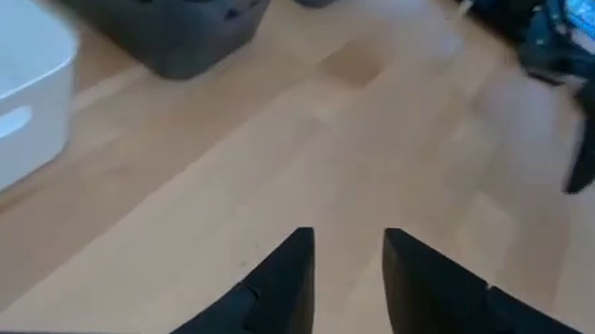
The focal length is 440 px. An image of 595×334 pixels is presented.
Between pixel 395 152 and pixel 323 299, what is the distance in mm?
171

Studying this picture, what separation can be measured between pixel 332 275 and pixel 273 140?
0.121 metres

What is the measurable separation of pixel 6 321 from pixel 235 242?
0.132 meters

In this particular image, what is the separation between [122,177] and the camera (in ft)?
0.946

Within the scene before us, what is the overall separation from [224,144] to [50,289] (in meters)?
0.155

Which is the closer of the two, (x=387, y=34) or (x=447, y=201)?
(x=447, y=201)

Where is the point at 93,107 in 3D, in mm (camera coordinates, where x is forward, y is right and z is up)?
(313, -148, 43)

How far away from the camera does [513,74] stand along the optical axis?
58.1cm

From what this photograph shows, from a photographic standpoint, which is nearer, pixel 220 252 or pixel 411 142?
pixel 220 252

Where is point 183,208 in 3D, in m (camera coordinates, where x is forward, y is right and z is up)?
(0.291, -0.077, -0.028)

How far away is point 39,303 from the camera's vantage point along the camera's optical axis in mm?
226

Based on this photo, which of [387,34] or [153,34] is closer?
[153,34]

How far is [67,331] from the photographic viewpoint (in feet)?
0.734

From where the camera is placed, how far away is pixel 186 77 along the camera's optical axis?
14.09 inches

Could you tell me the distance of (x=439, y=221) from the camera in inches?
14.59

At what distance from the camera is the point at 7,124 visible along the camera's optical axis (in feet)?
0.710

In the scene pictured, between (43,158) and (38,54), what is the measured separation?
64mm

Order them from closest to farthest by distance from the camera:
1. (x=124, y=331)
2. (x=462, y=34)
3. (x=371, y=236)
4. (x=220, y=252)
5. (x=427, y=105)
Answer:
(x=124, y=331) < (x=220, y=252) < (x=371, y=236) < (x=427, y=105) < (x=462, y=34)

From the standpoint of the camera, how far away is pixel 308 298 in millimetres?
83

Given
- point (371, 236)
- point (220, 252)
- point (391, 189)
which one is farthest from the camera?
point (391, 189)

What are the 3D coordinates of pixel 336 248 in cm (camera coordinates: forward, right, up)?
(31.7, 2.8, -6.0)

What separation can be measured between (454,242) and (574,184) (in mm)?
109

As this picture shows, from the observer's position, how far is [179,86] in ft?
1.162
